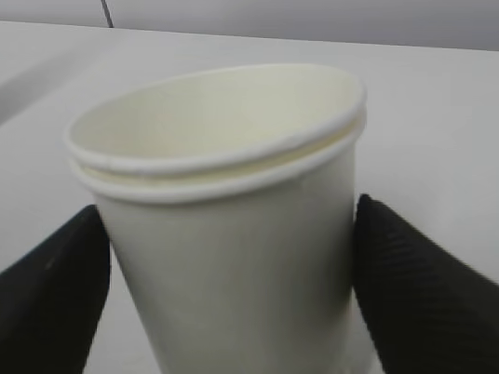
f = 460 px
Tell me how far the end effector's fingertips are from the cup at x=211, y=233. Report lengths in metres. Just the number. 0.036
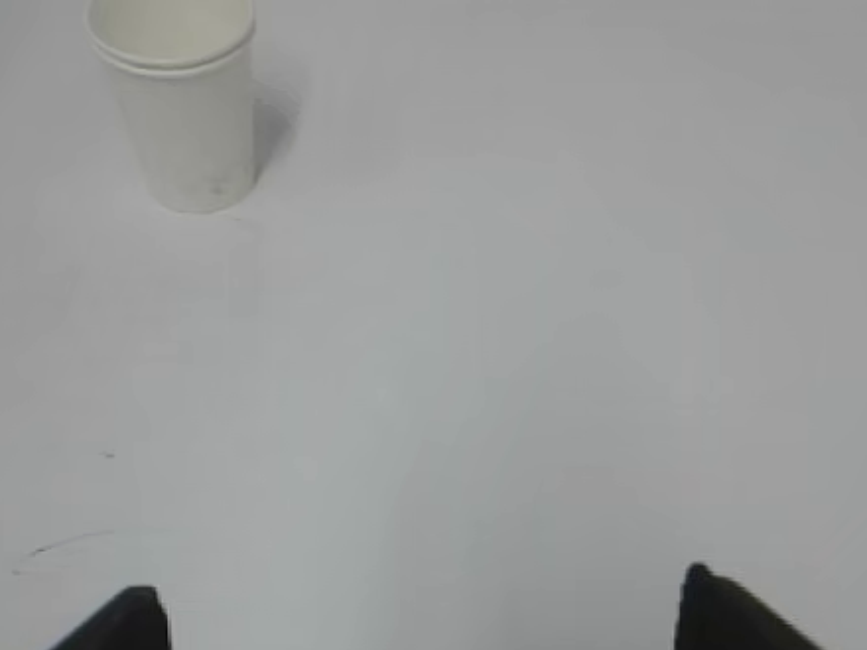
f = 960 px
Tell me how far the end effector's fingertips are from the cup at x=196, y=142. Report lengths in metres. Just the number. 0.367
